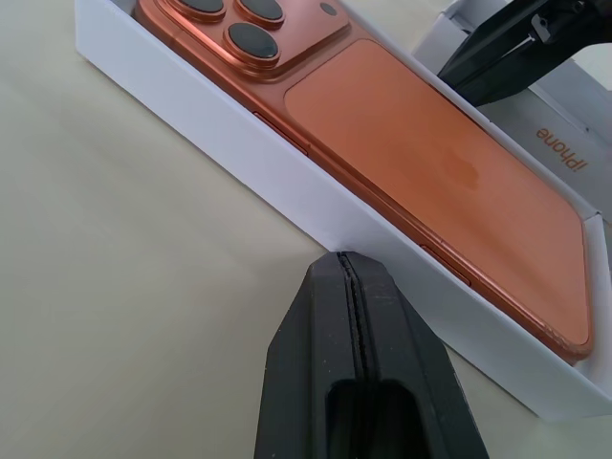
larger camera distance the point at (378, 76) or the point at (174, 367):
The point at (378, 76).
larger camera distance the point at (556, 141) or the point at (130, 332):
The point at (556, 141).
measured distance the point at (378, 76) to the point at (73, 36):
9.5 centimeters.
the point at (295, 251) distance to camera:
9.9 centimeters.
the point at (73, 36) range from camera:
10.9 centimeters.
